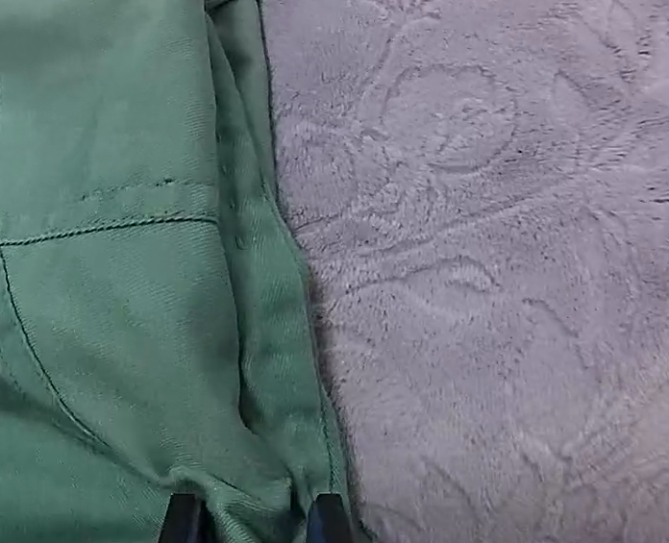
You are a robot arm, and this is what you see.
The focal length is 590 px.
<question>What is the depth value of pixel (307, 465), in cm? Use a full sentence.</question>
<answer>The estimated depth of pixel (307, 465) from the camera is 11.1 cm.</answer>
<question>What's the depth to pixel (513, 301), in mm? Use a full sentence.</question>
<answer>In camera coordinates, pixel (513, 301) has a depth of 115 mm.</answer>
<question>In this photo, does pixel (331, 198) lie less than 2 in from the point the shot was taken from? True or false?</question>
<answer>false</answer>
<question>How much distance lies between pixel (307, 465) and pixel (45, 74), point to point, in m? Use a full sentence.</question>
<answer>Pixel (45, 74) lies at a distance from pixel (307, 465) of about 0.099 m.</answer>
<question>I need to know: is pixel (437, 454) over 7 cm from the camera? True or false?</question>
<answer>true</answer>
